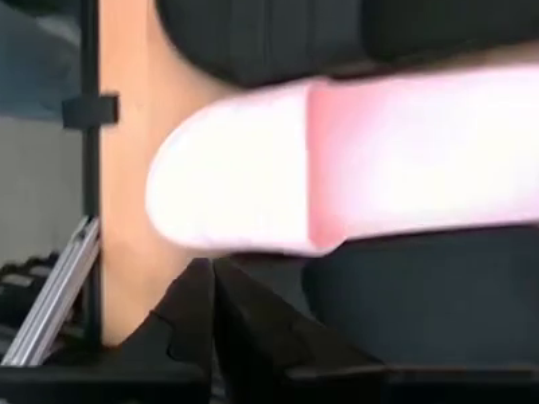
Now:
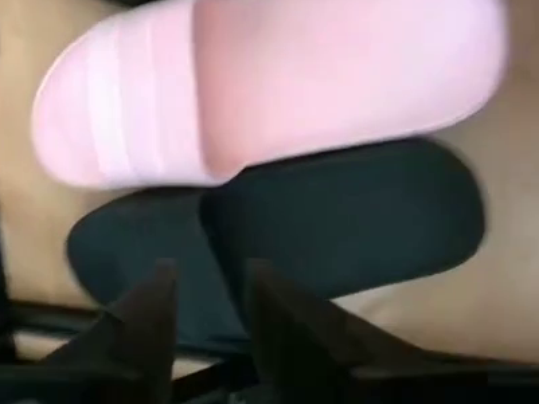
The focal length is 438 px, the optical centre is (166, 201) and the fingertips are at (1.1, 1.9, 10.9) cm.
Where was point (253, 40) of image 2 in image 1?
[362, 124]
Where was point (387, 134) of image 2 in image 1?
[497, 220]
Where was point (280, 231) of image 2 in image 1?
[381, 307]
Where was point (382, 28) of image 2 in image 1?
[492, 120]
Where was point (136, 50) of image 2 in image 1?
[250, 128]
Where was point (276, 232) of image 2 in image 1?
[376, 307]
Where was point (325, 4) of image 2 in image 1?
[435, 96]
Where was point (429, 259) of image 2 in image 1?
out of view
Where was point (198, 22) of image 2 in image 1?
[311, 106]
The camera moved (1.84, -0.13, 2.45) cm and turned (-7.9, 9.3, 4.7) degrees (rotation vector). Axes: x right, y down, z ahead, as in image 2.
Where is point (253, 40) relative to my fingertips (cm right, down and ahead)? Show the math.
Same point in image 1: (362, 124)
Lens distortion: small
With the camera's turn undone = (362, 124) rotated by (7.9, -9.3, -4.7) degrees = (278, 53)
Parallax in x = 278 - 253 = 25 px
Pixels from centre = 278 - 166 = 112 px
Depth = (focal length * move right - pixels from centre * move ahead) / parallax = (438 * 1.84 - 112 * 2.45) / 25 = (805.92 - 274.4) / 25 = 531.52 / 25 = 21.3 cm
Right of the camera = (x - centre x) * depth / focal length = (253 - 166) * 21.3 / 438 = 4.2 cm
Down from the camera = (y - centre y) * depth / focal length = (40 - 201) * 21.3 / 438 = -7.8 cm
Offset = (right, down, depth) - fingertips = (4.2, -7.8, 21.3) - (1.1, 1.9, 10.9) = (3.1, -9.7, 10.4) cm
Would closing now pinch that exact spot? no
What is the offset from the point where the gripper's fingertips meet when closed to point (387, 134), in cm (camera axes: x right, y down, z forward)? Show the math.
Same point in image 1: (497, 220)
Lens distortion: small, but the point shifts too little to triangulate reliably
Estimated depth: about 21.2 cm
Right of the camera = (x - centre x) * depth / focal length = (387 - 166) * 21.2 / 438 = 10.7 cm
Down from the camera = (y - centre y) * depth / focal length = (134 - 201) * 21.2 / 438 = -3.2 cm
Offset = (right, down, depth) - fingertips = (10.7, -3.2, 21.2) - (1.1, 1.9, 10.9) = (9.6, -5.1, 10.3) cm
Would closing now pinch that exact spot? no
